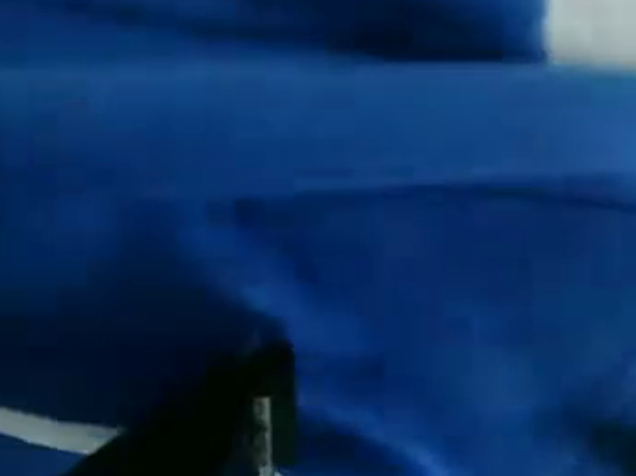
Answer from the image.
<question>From the camera, how far is the spot at pixel (603, 104) (centimeters)?</question>
<answer>Depth: 10.5 cm.</answer>
<question>What's the depth of the spot at pixel (575, 97) in this frame (centimeters)?</question>
<answer>10.5 cm from the camera.</answer>
<question>What's the distance to the spot at pixel (416, 15) from the camera position (centimeters)?</question>
<answer>The spot at pixel (416, 15) sits about 10.6 cm away.</answer>
<question>What distance separates the spot at pixel (58, 121) from the camera (centimeters)?</question>
<answer>Its depth is about 10.7 cm.</answer>
<question>Estimate how far the spot at pixel (58, 121) lies from the spot at pixel (388, 106) in the physical scene. In centimeters, please.</question>
<answer>It comes to 4.2 cm.</answer>
<question>How far is the spot at pixel (388, 106) from where the picture was taken (centimeters)?</question>
<answer>Roughly 10.6 cm from the viewpoint.</answer>
